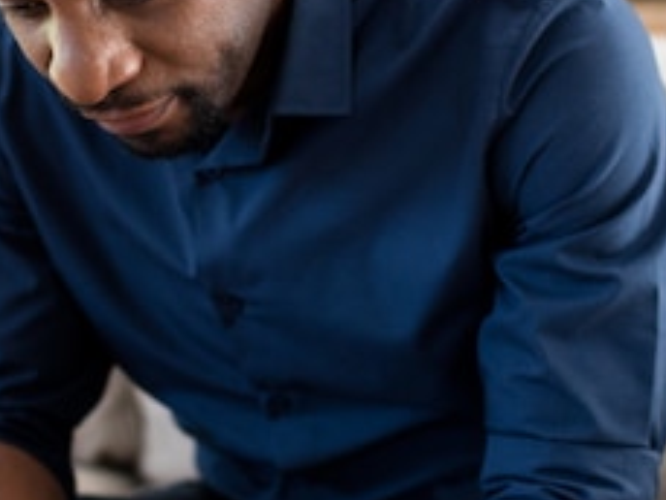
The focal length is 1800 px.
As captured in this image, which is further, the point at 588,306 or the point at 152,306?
the point at 152,306

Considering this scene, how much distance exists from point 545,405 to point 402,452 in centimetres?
19

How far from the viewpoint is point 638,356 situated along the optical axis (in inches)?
48.4

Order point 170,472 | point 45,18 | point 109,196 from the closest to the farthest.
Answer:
1. point 45,18
2. point 109,196
3. point 170,472

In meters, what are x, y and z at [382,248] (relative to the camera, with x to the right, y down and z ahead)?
(0.04, 0.00, 1.32)

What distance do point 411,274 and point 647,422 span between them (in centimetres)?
20

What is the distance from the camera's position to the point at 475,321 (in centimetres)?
133

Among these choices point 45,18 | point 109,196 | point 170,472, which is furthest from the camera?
point 170,472

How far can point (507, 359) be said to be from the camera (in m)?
1.25

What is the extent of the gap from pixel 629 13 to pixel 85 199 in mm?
452

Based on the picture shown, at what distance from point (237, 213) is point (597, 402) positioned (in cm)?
31

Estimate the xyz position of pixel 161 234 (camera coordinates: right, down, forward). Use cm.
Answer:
(-13, -1, 140)

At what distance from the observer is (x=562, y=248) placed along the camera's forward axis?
1228 mm

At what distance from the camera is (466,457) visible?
1.36 metres

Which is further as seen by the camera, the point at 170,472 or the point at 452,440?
the point at 170,472

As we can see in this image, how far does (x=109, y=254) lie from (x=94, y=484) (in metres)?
0.44

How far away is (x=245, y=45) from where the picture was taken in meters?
1.25

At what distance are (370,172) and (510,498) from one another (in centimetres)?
26

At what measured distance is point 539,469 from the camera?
1.21 m

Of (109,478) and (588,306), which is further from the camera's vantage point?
(109,478)

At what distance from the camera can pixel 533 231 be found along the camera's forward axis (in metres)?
1.25

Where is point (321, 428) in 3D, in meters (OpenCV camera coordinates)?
(-0.01, 0.14, 1.38)

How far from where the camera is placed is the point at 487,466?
125 cm
